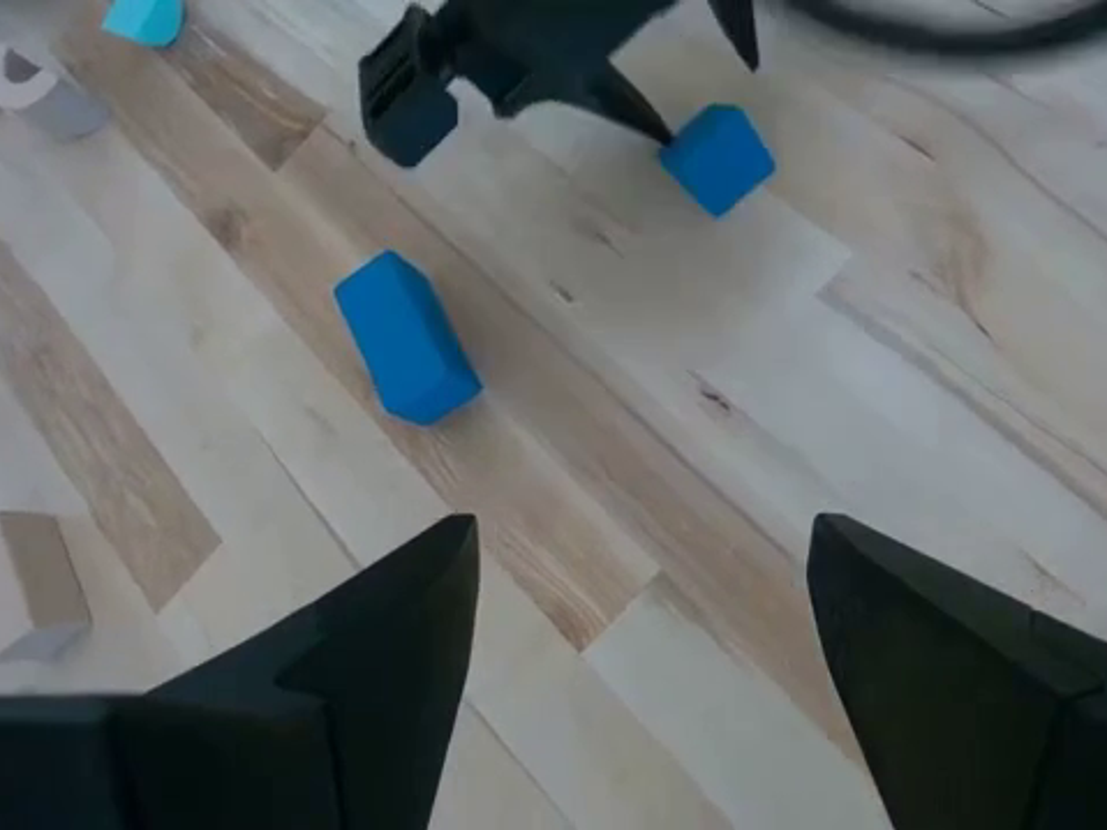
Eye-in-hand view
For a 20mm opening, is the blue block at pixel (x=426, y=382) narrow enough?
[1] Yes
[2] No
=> 2
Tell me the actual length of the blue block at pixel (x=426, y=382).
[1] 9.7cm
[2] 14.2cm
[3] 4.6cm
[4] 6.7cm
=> 4
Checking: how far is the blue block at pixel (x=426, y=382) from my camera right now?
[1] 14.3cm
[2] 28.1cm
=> 2
